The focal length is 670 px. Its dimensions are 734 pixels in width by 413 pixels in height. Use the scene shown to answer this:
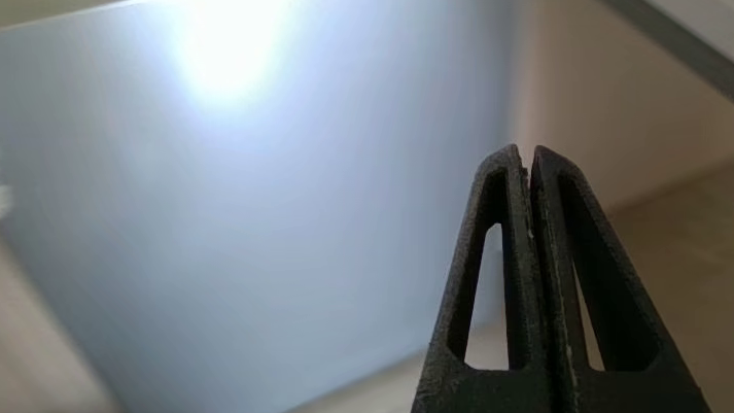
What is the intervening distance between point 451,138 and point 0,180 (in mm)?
507

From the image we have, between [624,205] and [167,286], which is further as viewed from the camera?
[624,205]

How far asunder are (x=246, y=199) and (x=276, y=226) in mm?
66

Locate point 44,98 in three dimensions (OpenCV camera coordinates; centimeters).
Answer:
(-29.3, -10.1, 66.0)

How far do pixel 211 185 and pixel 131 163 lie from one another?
9.3 centimetres

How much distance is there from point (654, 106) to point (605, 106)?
0.405 ft

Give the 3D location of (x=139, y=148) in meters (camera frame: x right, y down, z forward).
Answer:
(-0.232, -0.061, 0.730)

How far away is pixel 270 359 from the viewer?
3.479 feet

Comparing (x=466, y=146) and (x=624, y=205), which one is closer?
(x=466, y=146)

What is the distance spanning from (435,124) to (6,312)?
0.592 m

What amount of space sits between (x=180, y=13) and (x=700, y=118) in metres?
0.996

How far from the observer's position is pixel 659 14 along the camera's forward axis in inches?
17.38

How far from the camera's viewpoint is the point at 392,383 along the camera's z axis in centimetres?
120.5

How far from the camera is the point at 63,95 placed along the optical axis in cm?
66.5

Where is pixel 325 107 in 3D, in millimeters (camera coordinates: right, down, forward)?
(-45, -115, 784)

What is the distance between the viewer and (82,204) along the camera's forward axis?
0.750m

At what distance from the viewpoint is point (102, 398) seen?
109.2 cm

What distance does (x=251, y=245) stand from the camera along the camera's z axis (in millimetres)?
886

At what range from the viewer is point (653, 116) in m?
1.158

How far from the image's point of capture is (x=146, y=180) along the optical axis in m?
0.759
